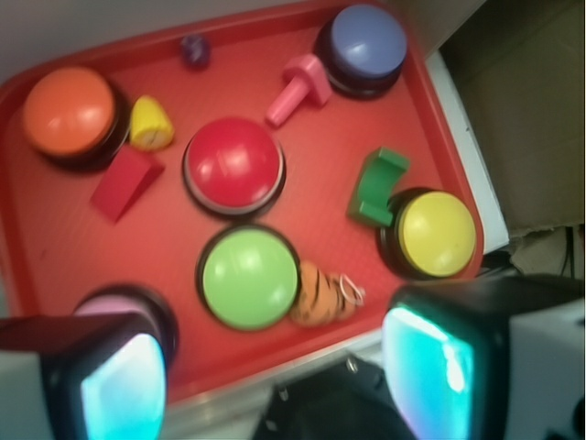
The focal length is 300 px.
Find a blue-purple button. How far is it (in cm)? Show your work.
Location: (367, 45)
Edge pixels: (332, 19), (395, 82)
Size in pixels = √((395 − 332)² + (82 − 19)²) = 89 px
Real size ≈ 8.1 cm
Distance from the camera = focal length × real size ÷ size in pixels = 300 × 8.1 ÷ 89 = 27.3 cm
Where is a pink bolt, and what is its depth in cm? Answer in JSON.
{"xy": [298, 85], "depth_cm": 26.0}
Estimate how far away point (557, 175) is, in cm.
25.3
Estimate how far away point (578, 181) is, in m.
0.236
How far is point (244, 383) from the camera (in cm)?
25.1
